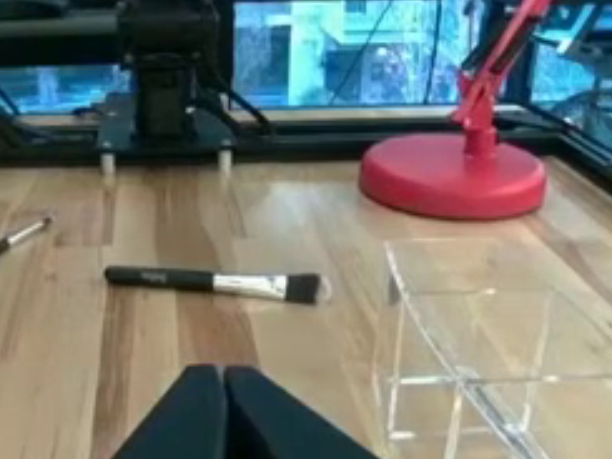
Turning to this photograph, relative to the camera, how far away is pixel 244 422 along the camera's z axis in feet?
0.291

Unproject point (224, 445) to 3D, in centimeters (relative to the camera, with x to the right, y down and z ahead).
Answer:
(-0.8, 2.2, 8.2)

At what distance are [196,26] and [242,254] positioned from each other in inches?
9.29

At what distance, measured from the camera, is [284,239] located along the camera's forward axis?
60.5 centimetres

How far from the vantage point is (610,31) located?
310.5 centimetres

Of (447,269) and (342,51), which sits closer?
(447,269)

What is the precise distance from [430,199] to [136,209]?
228 millimetres

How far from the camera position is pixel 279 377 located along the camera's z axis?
1.424ft

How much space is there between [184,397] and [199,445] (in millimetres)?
13

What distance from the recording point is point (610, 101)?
3252mm

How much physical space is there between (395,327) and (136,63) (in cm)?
36.0

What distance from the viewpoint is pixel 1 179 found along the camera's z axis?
0.693 m

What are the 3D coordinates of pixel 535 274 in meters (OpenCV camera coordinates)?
(0.148, 0.031, 0.574)

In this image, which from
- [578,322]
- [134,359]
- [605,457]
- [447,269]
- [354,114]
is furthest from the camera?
[354,114]

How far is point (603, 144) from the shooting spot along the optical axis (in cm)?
78.7

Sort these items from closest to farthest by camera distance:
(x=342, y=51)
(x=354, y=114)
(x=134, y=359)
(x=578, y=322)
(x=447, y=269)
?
(x=134, y=359), (x=578, y=322), (x=447, y=269), (x=354, y=114), (x=342, y=51)

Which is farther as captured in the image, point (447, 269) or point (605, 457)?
point (447, 269)

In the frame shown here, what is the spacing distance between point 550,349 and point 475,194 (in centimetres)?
18.8

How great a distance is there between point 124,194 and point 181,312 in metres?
0.208

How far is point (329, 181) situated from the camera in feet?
2.382

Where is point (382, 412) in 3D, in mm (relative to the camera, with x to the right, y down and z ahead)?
(36, 91, 413)

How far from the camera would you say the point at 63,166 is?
28.69 inches
